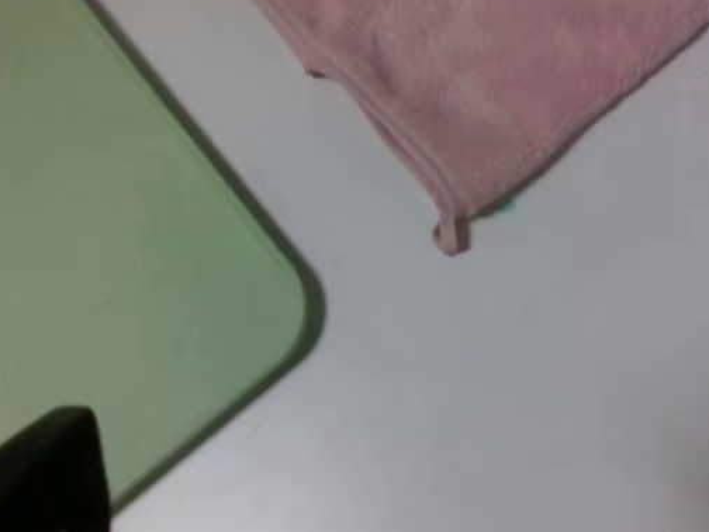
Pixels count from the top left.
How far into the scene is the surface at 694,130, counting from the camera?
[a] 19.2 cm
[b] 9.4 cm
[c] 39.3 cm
c

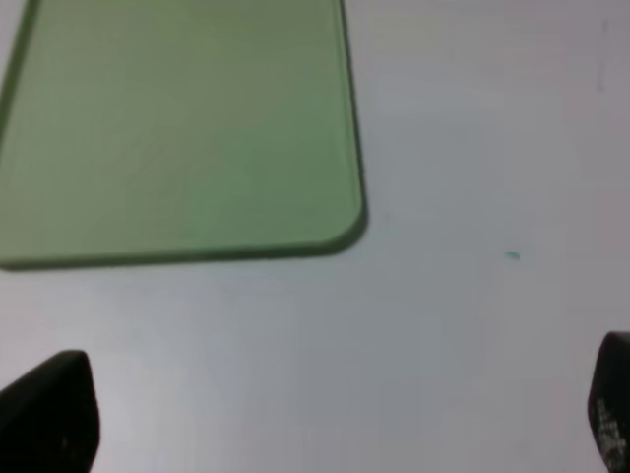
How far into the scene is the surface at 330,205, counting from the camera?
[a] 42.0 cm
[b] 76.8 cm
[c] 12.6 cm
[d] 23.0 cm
a

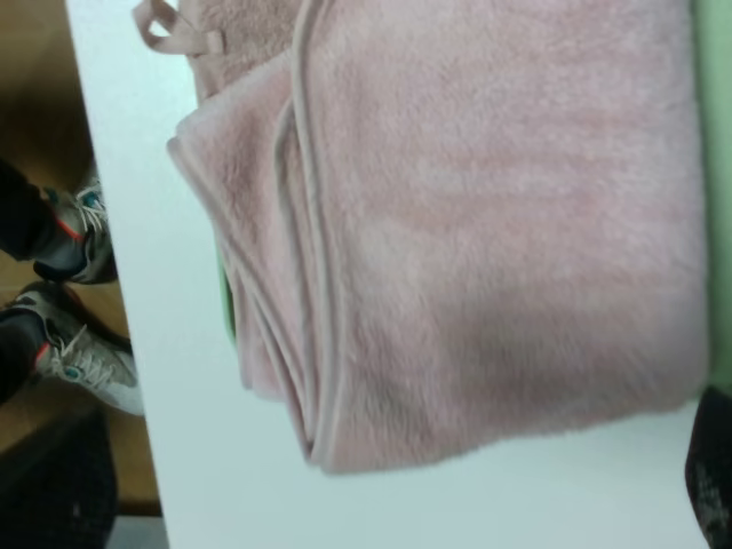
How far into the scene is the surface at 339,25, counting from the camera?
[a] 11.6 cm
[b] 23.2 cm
b

